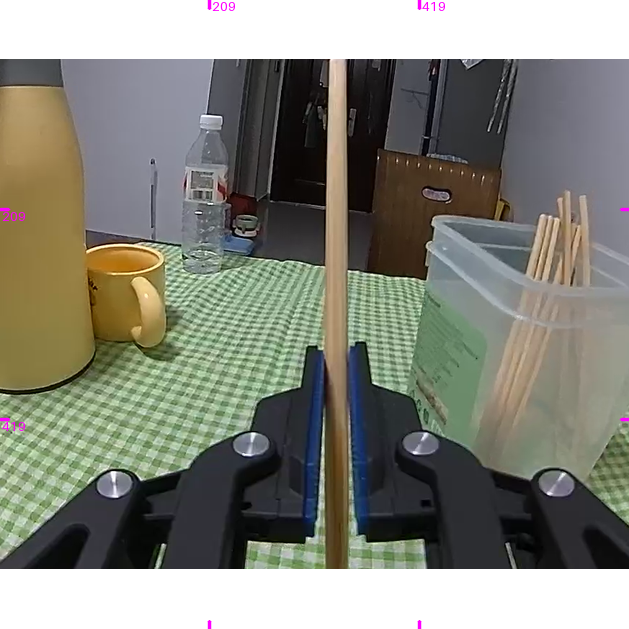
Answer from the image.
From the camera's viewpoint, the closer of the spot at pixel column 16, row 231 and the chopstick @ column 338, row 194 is the chopstick @ column 338, row 194.
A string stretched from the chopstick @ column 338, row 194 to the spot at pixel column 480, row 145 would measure 122.8 inches.
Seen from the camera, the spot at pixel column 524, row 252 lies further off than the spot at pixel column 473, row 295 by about 3.4 inches.
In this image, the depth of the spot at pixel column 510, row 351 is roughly 8.5 inches.
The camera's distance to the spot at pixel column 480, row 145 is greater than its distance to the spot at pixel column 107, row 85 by 16.7 inches.
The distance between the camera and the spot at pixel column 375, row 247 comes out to 52.5 inches.
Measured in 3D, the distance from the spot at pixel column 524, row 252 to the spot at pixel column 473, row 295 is 4.8 inches.
